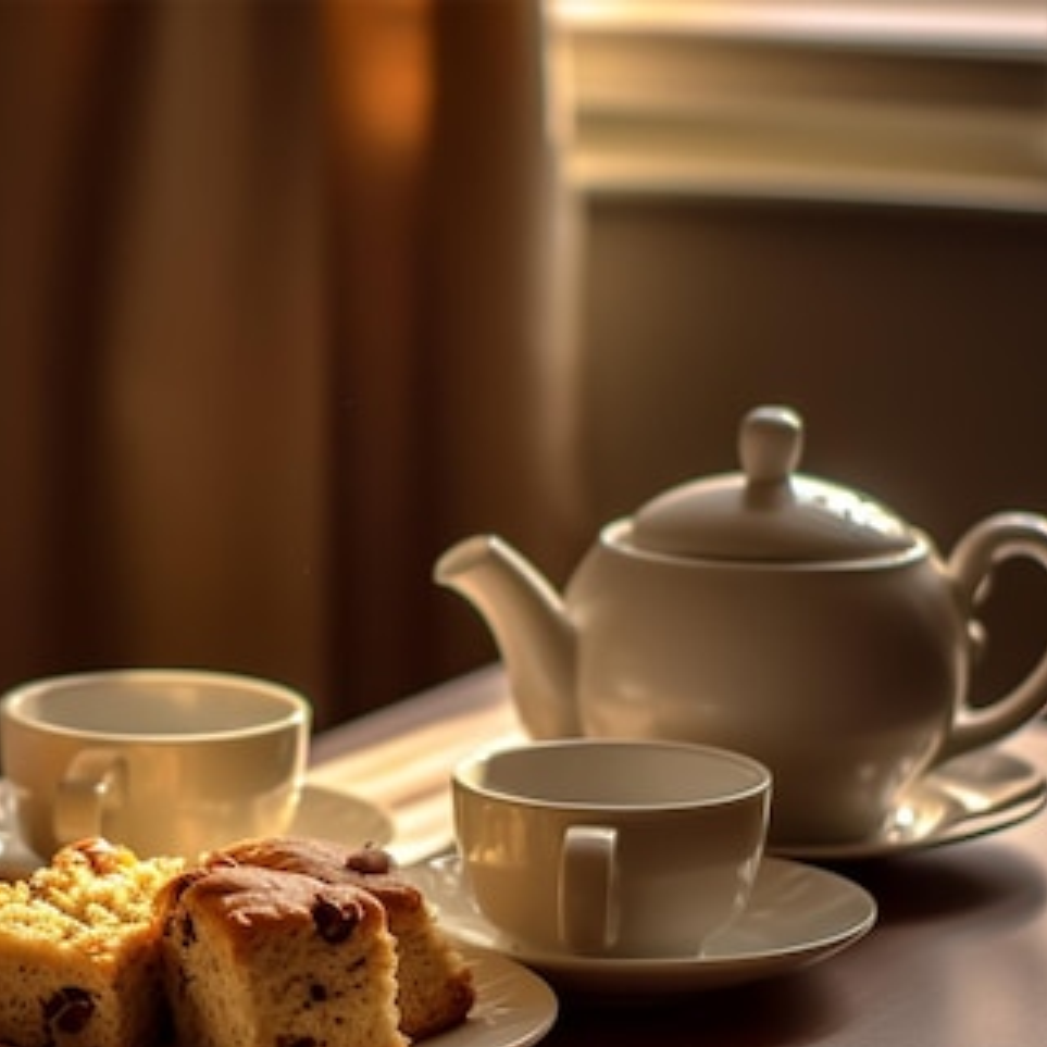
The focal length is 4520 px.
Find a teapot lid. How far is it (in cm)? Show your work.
Pixel: (768, 507)
Edges: (644, 507), (901, 520)
Size in pixels = √((901 − 644)² + (520 − 507)²) = 257 px
Physical size ≈ 8.3 cm
Distance from the camera = focal length × physical size / size in pixels = 4520 × 8.3 / 257 = 146.0 cm
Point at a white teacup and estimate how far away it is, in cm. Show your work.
Pixel: (611, 843)
Edges: (458, 839), (761, 846)
Size in pixels = √((761 − 458)² + (846 − 839)²) = 303 px
Physical size ≈ 8.6 cm
Distance from the camera = focal length × physical size / size in pixels = 4520 × 8.6 / 303 = 128.3 cm
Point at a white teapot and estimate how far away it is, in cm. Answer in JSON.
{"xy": [774, 634], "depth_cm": 142.0}
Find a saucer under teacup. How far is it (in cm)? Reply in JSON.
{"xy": [8, 852], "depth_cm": 141.2}
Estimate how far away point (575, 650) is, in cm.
146.8
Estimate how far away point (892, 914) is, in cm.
139.9
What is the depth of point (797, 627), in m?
1.420
